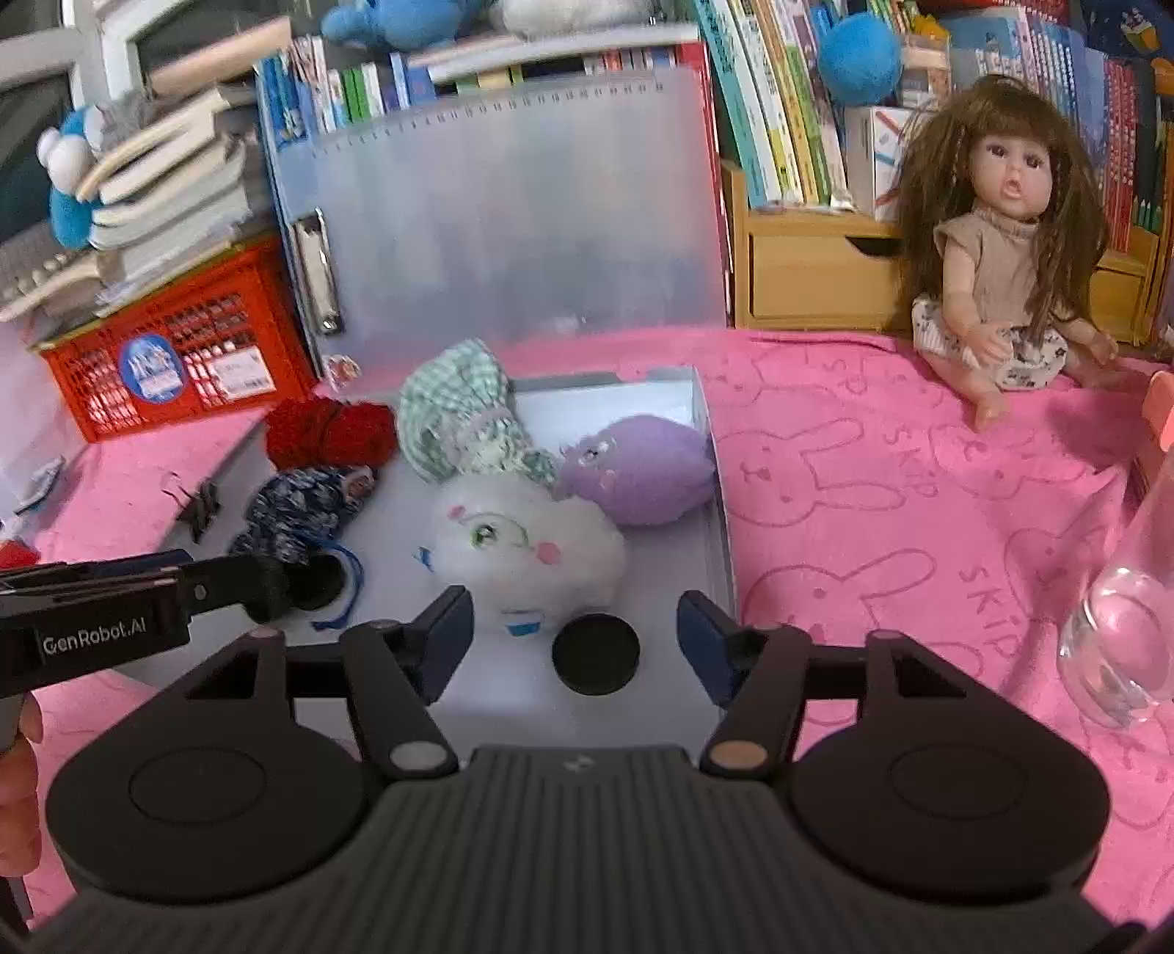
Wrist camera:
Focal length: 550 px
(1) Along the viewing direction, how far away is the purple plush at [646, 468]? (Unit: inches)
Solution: 9.5
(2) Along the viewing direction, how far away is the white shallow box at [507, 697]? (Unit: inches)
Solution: 7.7
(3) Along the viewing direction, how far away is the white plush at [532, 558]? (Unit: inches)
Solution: 7.9
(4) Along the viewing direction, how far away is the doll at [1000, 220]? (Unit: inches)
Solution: 10.7
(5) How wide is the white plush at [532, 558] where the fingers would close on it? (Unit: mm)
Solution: 81
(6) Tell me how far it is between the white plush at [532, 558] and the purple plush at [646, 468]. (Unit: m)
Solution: 0.070
